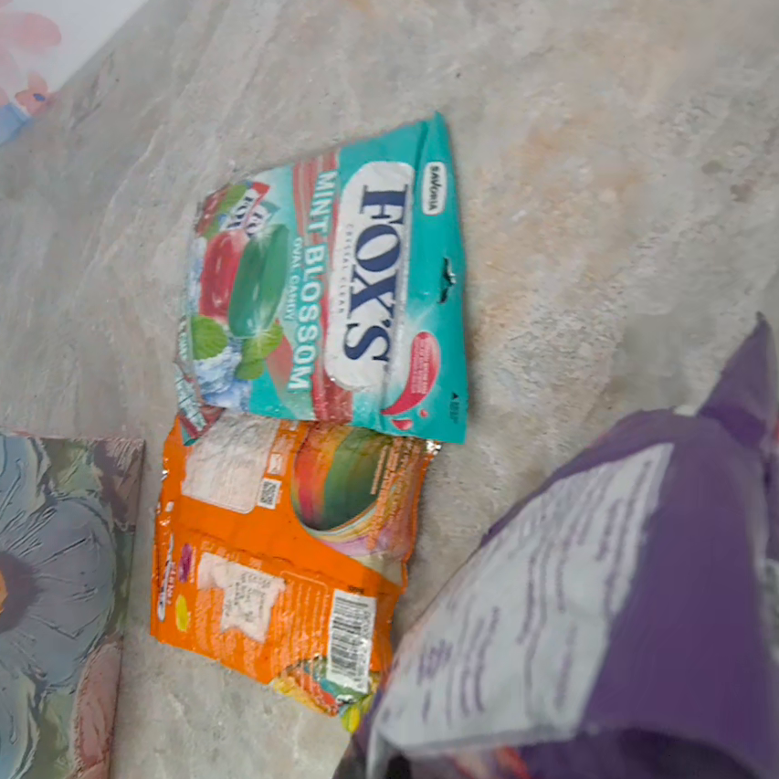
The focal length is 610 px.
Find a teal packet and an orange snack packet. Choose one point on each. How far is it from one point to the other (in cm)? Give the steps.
Teal packet: pixel (322, 324), depth ≈ 25.5 cm
Orange snack packet: pixel (286, 519), depth ≈ 25.8 cm
Gap in the image plane ≈ 7.7 cm
Depth gap = 25.8 − 25.5 = 0.3 cm
Distance = √(gap in the image plane² + depth gap²) = √(7.7² + 0.3²) = 7.7 cm
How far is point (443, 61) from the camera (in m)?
0.280
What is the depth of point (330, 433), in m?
0.260
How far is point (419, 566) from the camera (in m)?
0.257
